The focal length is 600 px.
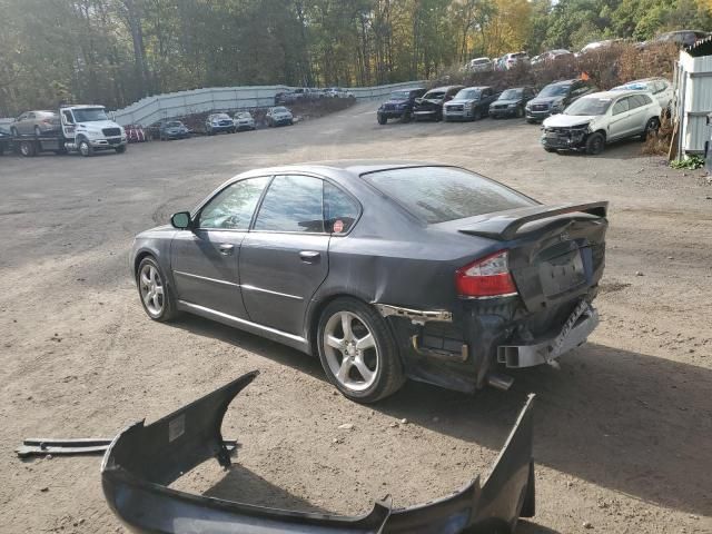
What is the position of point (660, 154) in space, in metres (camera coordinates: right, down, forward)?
(8.35, -3.10, 16.34)

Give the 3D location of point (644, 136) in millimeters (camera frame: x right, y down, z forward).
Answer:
(9069, -4107, 18719)

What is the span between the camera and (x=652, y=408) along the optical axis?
3.83 meters

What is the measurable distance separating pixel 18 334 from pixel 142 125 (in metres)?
38.7

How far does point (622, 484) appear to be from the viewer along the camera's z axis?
3.11 metres

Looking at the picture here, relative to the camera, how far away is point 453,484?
320 cm

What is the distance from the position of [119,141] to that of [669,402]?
29.3 metres

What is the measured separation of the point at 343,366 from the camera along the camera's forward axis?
414 cm

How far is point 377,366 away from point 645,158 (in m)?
14.7

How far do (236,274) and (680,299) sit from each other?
14.0 feet

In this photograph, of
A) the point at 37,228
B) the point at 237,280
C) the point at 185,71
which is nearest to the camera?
the point at 237,280

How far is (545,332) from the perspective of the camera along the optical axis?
371 cm

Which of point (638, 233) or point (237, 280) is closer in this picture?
point (237, 280)

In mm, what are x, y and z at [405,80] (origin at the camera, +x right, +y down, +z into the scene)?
(6086, -22908, 73250)

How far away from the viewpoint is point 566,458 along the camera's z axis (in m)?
3.36

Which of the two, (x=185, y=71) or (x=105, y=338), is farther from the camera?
(x=185, y=71)

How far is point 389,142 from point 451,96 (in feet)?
32.5

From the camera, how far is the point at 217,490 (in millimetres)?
3275

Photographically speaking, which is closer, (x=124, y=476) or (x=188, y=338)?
(x=124, y=476)

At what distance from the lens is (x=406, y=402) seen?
4141 millimetres

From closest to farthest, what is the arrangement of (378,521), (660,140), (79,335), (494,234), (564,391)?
(378,521), (494,234), (564,391), (79,335), (660,140)

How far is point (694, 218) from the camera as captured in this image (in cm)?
933

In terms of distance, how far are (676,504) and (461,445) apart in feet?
3.77
